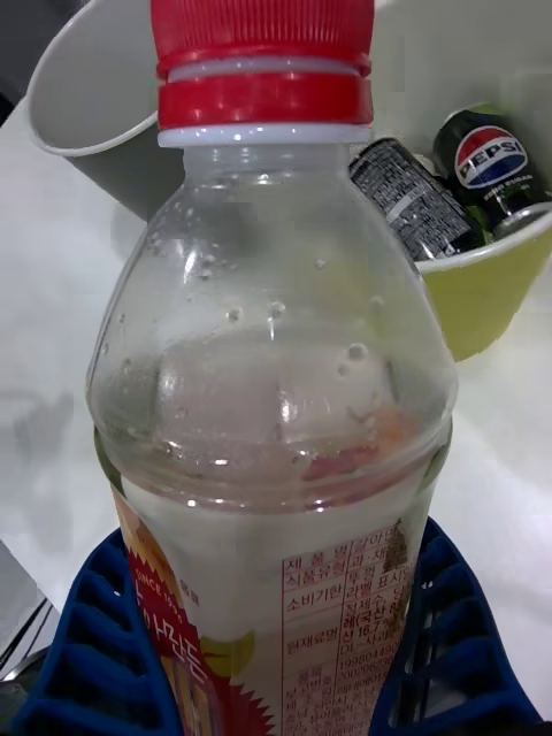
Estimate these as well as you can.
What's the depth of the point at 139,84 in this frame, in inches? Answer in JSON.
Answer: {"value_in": 18.9}
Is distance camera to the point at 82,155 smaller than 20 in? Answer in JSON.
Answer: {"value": true}
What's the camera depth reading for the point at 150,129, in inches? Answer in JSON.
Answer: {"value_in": 14.1}
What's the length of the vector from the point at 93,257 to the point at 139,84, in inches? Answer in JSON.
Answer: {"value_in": 9.9}
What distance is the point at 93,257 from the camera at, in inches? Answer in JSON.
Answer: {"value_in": 25.6}
